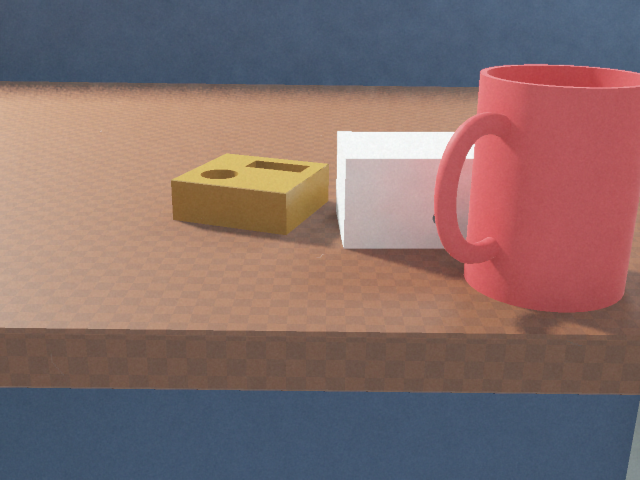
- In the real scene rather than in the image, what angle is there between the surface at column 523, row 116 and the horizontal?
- 90°
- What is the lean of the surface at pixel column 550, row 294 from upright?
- 0°
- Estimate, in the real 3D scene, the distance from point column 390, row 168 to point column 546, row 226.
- 102 mm
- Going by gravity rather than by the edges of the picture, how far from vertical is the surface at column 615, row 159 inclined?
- 0°
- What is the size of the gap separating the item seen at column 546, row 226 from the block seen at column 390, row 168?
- 10 mm
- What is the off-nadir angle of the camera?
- 70°
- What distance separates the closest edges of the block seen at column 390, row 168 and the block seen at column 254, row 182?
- 12 mm
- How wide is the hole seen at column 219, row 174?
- 24 mm
